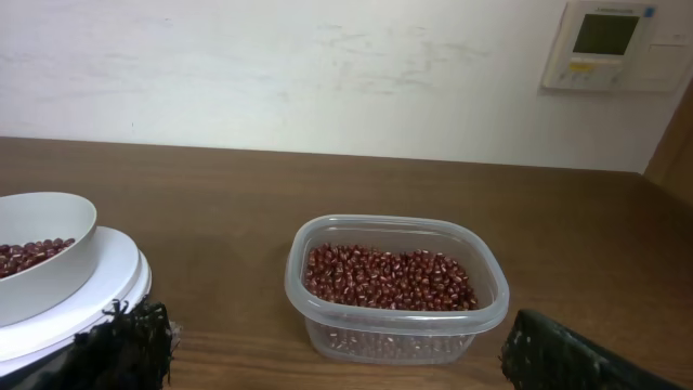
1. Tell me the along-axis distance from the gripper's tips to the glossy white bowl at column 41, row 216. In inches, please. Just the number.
7.5
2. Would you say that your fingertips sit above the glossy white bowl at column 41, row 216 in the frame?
no
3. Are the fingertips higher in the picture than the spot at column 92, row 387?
yes
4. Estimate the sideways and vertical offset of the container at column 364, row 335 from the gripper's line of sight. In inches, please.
0.5 right, then 4.6 down
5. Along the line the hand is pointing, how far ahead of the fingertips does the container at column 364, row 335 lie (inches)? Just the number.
4.3
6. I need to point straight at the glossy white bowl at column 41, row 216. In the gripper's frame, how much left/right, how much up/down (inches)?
10.2 left, then 2.7 down
